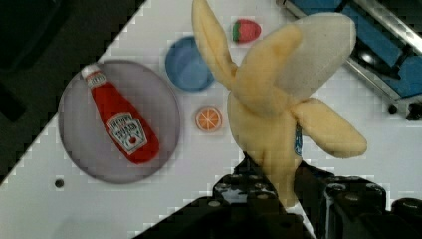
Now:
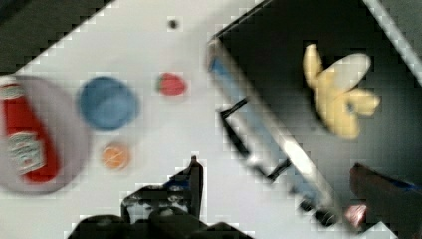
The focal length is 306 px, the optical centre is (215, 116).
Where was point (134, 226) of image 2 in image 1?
on the gripper
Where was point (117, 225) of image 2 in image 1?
on the gripper
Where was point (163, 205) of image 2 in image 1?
on the gripper
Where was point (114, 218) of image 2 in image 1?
on the gripper
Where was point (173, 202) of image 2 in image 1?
on the gripper
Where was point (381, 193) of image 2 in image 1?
on the gripper
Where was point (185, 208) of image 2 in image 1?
on the gripper
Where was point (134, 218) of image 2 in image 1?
on the gripper
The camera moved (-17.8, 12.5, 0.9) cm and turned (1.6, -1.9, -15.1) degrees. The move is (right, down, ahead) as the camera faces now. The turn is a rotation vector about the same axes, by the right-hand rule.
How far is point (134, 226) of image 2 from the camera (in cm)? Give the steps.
Same point in image 1: it moves with the camera, so can't triangulate
Estimated depth ≈ 10.2 cm
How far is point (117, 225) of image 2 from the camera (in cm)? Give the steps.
Same point in image 1: it moves with the camera, so can't triangulate
Estimated depth ≈ 9.4 cm
